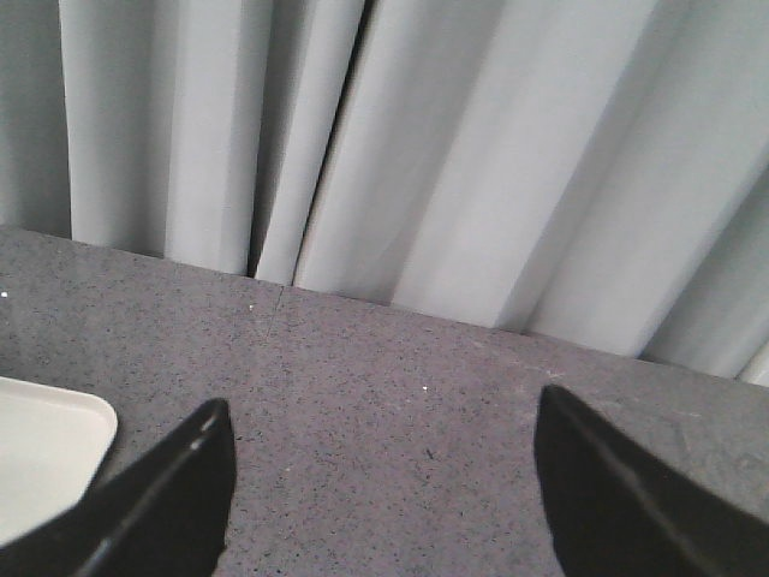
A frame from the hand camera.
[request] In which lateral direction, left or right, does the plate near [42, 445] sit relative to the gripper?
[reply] To reach the plate near [42, 445], the hand has to go left.
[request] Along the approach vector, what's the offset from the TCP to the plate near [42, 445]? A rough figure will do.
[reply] To be level with the plate near [42, 445], the gripper must still advance 0.27m.
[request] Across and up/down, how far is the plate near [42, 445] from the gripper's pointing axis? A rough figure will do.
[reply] To center the plate near [42, 445] on the tool axis, the gripper moves 0.25m to the left and 0.20m down.
